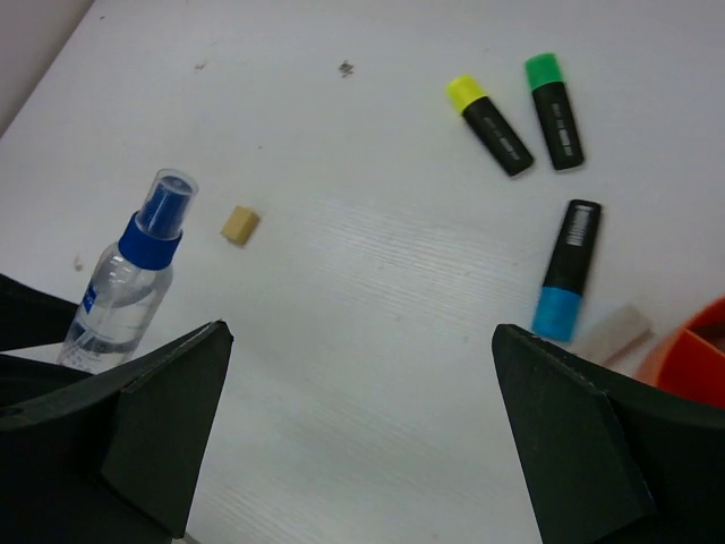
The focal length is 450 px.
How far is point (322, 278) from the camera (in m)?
0.380
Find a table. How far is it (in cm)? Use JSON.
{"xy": [357, 341], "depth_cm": 35.1}
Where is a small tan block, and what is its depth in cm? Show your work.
Location: (240, 222)
Endpoints: (230, 242), (250, 209)
Apparent span = sqrt((250 - 230)^2 + (242 - 209)^2) = 39 px
Physical span: about 3.6 cm
Depth = focal length * physical span / apparent span = 450 * 3.6 / 39 = 41.5 cm
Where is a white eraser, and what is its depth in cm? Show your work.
Location: (617, 331)
Endpoints: (599, 322), (622, 355)
Apparent span = sqrt((622 - 599)^2 + (355 - 322)^2) = 40 px
Physical span: about 2.5 cm
Depth = focal length * physical span / apparent span = 450 * 2.5 / 40 = 28.1 cm
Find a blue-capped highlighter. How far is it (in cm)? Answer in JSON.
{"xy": [566, 271], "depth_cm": 30.5}
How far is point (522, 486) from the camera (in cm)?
28.2
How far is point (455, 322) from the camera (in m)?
0.332
